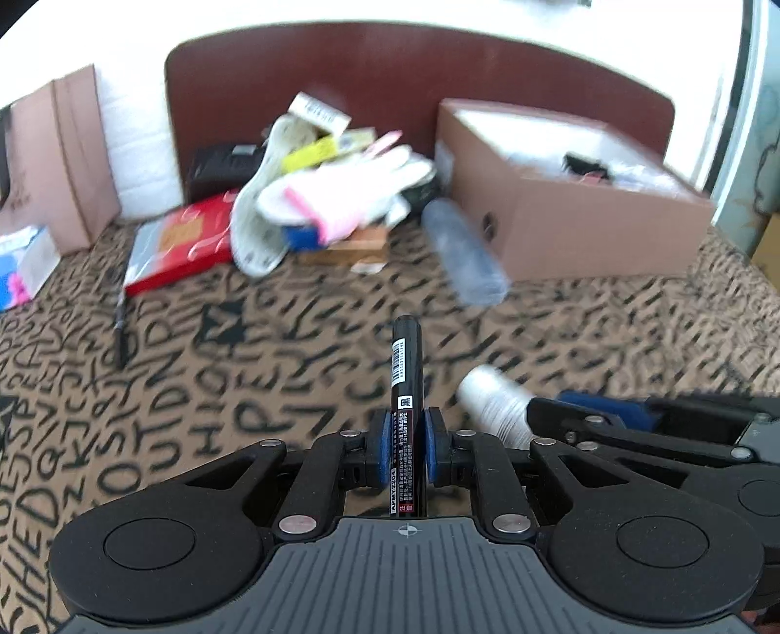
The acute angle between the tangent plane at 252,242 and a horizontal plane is 52°.
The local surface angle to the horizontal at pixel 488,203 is 89°.
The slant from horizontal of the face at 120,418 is 0°.
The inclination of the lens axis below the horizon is 43°.
